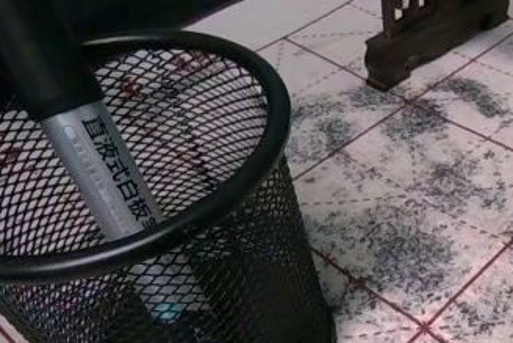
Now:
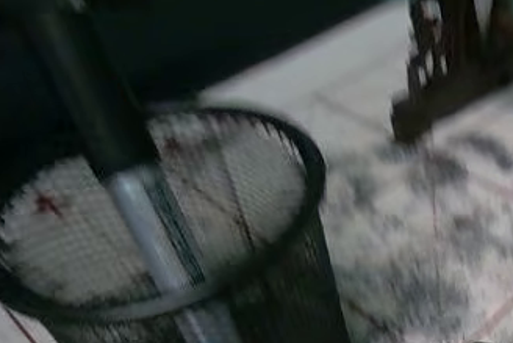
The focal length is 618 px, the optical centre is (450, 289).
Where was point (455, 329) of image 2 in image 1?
[438, 285]
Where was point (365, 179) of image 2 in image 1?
[338, 127]
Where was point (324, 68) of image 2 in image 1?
[293, 8]
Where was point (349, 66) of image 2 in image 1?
[320, 7]
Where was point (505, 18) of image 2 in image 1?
out of view
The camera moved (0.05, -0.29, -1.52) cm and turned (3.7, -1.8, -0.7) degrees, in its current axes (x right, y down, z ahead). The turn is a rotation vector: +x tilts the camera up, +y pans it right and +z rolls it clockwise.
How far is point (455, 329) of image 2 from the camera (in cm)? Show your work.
Match in image 1: (438, 285)
Lens distortion: small
Corrected for the turn = (438, 285) rotated by (-3.7, 1.8, 0.7) degrees = (457, 325)
Parallax in y = 325 − 329 = -4 px, too small to triangulate
Estimated depth ≈ 25.1 cm
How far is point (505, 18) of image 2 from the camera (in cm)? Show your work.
Match in image 1: out of view, so can't triangulate
Estimated depth ≈ 30.0 cm
